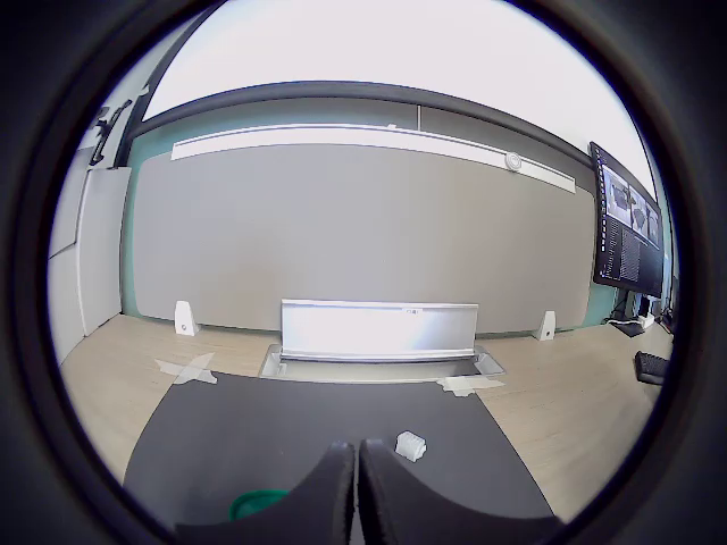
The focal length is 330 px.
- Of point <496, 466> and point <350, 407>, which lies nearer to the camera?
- Point <496, 466>
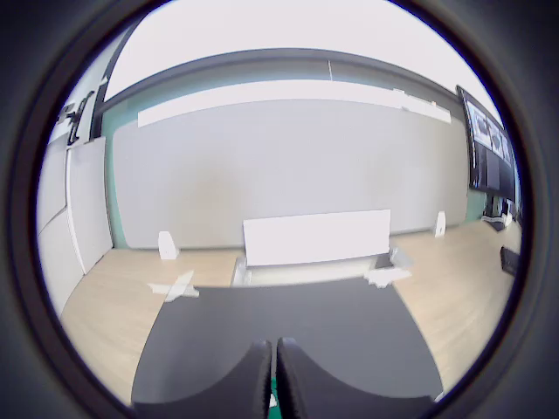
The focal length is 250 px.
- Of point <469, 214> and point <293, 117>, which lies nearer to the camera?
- Point <293, 117>
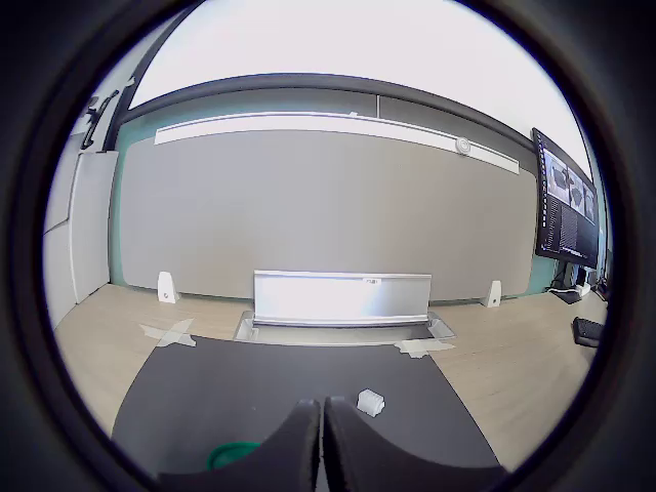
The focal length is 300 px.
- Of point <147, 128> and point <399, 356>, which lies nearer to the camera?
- Point <399, 356>
